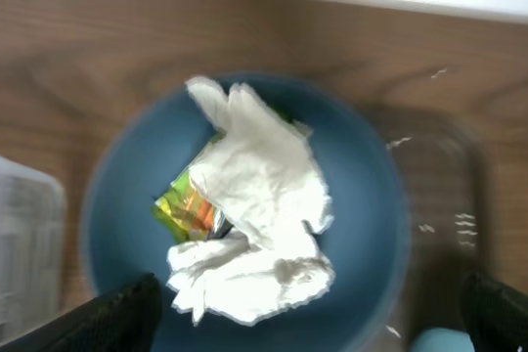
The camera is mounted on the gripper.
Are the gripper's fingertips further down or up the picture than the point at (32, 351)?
up
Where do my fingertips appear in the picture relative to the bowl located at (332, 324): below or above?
above
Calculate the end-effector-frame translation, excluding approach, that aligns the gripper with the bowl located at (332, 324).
right 17 mm and down 113 mm
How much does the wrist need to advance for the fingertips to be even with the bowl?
~79 mm
